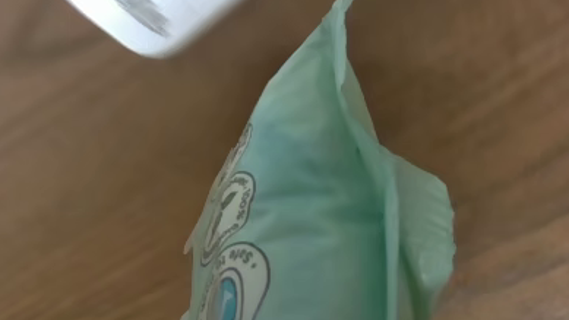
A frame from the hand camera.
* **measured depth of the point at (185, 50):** 22.5 centimeters.
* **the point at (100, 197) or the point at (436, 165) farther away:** The point at (100, 197).
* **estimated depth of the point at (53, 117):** 24.3 centimeters.
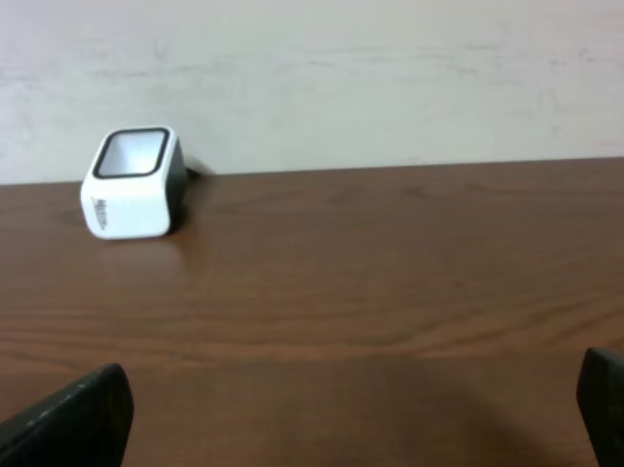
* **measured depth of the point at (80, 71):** 56.3 centimeters.
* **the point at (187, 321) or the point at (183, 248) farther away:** The point at (183, 248).
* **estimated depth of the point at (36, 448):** 7.0 centimeters.
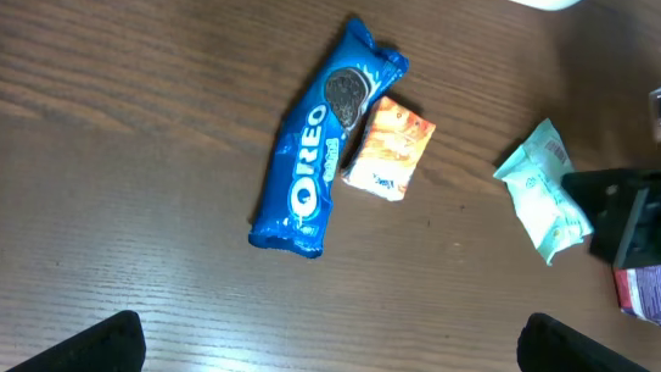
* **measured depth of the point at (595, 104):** 41.5 centimeters.
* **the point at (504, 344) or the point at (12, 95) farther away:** The point at (504, 344).
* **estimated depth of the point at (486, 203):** 38.5 centimeters.
